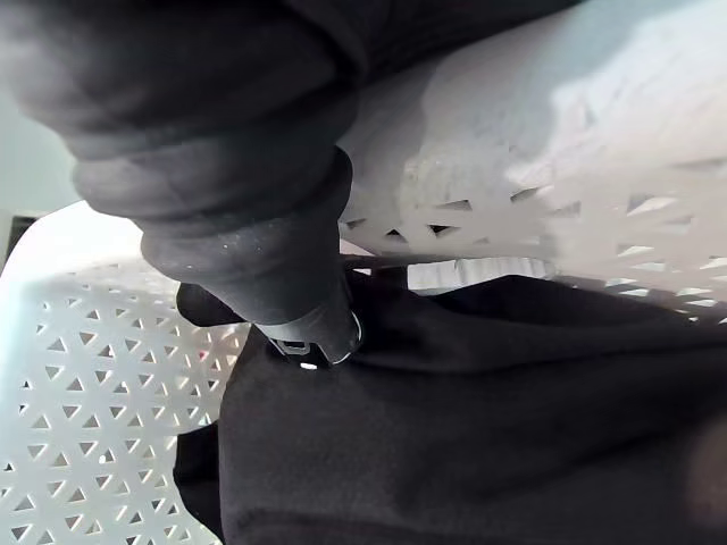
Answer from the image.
<question>Tell me how far into the scene the spot at (142, 417) sits, measured from the camera. Tell me briefly.</question>
<answer>Somewhere near 6 inches.</answer>
<question>Tell me how far into the scene the spot at (199, 346) sits, measured from the camera. Tell me briefly.</question>
<answer>Somewhere near 7 inches.</answer>
<question>Tell me how far into the scene the spot at (632, 19) sits, measured from the camera. Tell me briefly.</question>
<answer>Somewhere near 2 inches.</answer>
<question>Tell me how far into the scene the spot at (613, 249) sits, measured from the camera. Tell me briefly.</question>
<answer>Somewhere near 3 inches.</answer>
<question>Tell me how far into the scene the spot at (49, 265) sits, measured from the camera. Tell me briefly.</question>
<answer>Somewhere near 5 inches.</answer>
<question>Please determine how far apart the spot at (433, 36) and the spot at (199, 346) are. Tell me briefly.</question>
<answer>Close to 6 inches.</answer>
